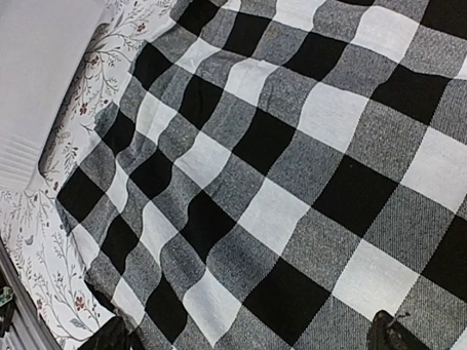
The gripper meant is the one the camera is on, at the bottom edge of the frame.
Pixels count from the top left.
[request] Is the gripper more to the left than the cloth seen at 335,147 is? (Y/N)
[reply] Y
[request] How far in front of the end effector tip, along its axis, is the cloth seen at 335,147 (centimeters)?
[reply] The cloth seen at 335,147 is 13.7 centimeters ahead.
